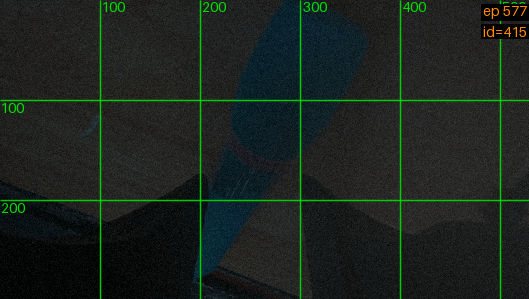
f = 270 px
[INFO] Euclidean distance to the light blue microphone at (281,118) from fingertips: 52 millimetres.
